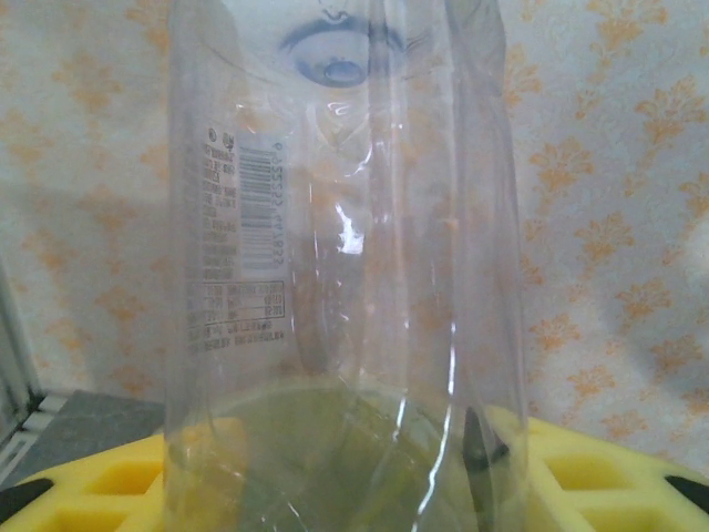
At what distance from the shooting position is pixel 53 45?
36.7 cm

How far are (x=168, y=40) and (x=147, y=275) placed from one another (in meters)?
0.246

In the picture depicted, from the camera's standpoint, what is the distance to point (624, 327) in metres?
0.479

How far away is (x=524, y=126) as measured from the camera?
0.376 m

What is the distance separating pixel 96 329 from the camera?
532 mm

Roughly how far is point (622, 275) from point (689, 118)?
15.7 cm

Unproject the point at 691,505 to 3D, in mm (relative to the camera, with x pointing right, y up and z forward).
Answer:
(43, -30, 55)

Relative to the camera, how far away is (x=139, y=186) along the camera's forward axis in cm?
43.0

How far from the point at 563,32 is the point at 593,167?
0.120 m

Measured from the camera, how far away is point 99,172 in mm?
425

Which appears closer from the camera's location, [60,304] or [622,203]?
[622,203]

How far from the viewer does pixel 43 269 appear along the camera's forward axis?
0.491m

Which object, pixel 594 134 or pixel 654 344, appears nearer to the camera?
pixel 594 134

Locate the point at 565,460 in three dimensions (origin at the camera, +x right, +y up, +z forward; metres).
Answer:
(0.035, -0.031, 0.070)

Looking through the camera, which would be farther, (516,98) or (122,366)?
(122,366)

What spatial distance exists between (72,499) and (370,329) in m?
0.444

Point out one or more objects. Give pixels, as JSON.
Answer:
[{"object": "clear bottle", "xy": [345, 277]}]

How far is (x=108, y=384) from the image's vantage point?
0.580 meters
